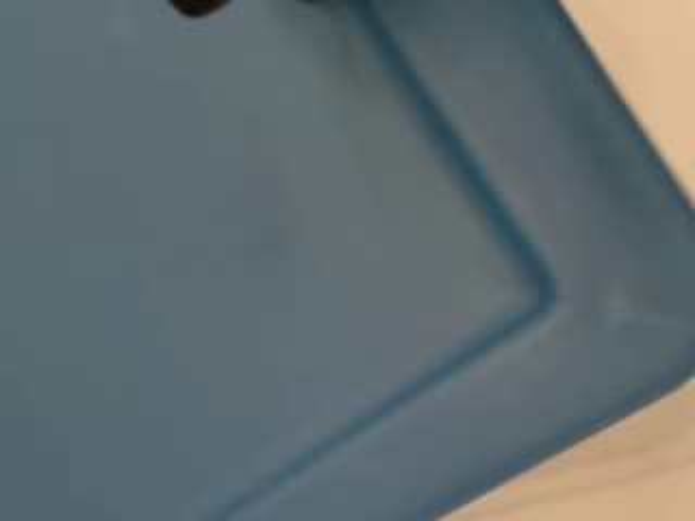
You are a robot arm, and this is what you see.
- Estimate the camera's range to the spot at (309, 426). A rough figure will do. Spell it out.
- three hundred forty-five millimetres
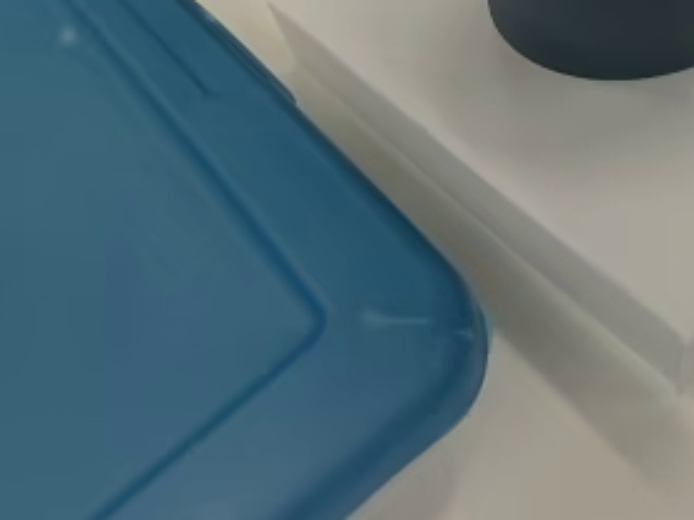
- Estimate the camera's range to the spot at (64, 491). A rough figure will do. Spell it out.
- one hundred seventy-two millimetres
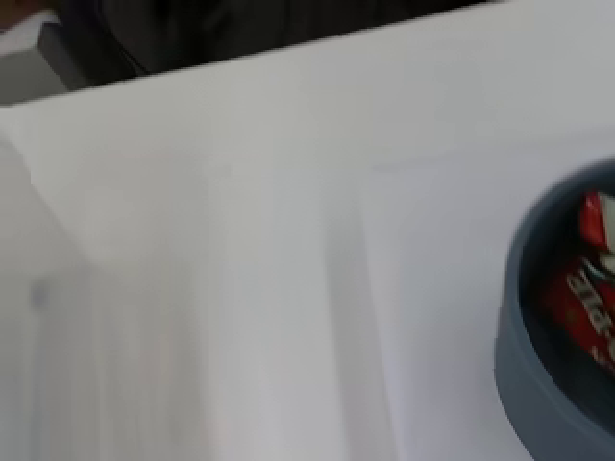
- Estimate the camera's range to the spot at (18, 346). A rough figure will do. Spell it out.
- four hundred one millimetres
